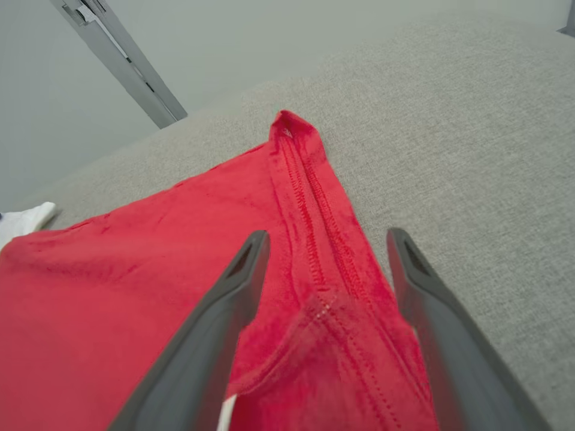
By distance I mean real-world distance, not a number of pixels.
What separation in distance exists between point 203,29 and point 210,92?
125 mm

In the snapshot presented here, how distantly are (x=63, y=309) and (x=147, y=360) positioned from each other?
9.2 cm

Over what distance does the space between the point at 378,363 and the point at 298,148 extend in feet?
0.47

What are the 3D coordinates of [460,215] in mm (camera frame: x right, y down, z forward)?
(89, 0, 144)

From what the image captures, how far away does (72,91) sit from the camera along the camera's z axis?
618 millimetres

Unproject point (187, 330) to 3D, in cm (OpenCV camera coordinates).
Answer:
(-2.3, 2.7, 7.0)

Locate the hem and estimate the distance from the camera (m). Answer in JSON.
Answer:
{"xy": [305, 174], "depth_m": 0.187}

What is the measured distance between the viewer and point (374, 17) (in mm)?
596

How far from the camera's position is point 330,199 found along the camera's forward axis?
0.17m

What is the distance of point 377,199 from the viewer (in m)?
0.17

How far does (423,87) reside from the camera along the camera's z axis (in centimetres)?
22.0

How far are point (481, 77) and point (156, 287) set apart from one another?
0.878 feet

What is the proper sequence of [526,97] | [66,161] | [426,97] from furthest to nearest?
[66,161] → [426,97] → [526,97]

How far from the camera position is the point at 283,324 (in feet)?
0.46

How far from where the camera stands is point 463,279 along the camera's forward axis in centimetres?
12.6

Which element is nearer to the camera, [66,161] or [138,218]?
[138,218]

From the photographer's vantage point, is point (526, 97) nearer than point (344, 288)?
No

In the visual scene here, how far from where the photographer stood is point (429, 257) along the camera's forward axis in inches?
5.39
